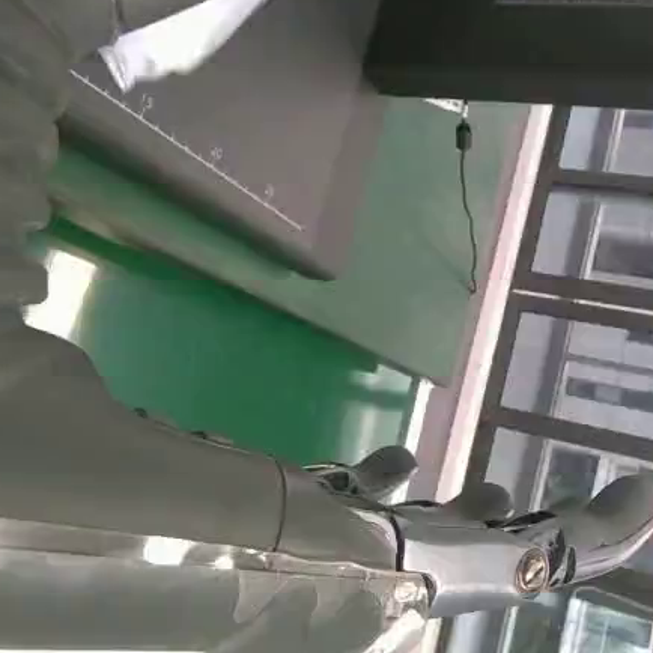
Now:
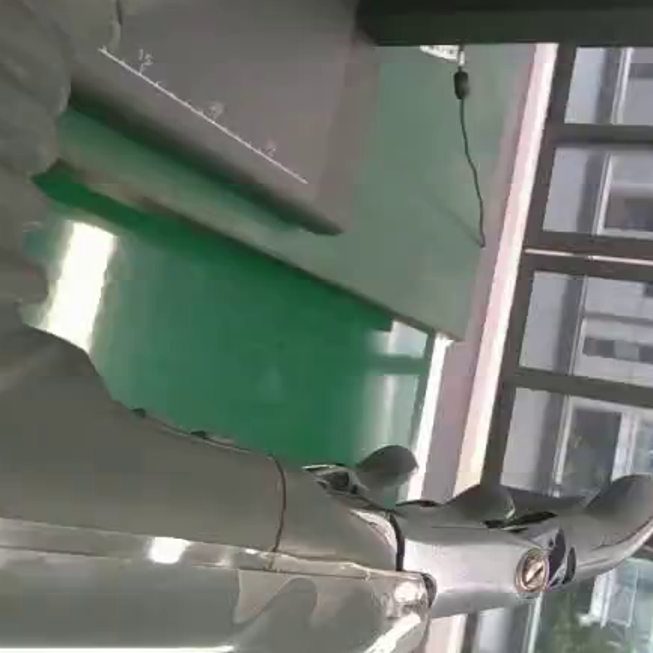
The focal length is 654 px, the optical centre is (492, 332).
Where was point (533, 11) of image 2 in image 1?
[539, 73]
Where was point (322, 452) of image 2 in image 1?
hidden
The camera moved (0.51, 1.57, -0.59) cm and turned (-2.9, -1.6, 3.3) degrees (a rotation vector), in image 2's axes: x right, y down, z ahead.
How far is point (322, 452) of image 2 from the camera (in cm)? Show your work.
Same point in image 1: hidden, so can't triangulate
Depth by eye: about 57.6 cm
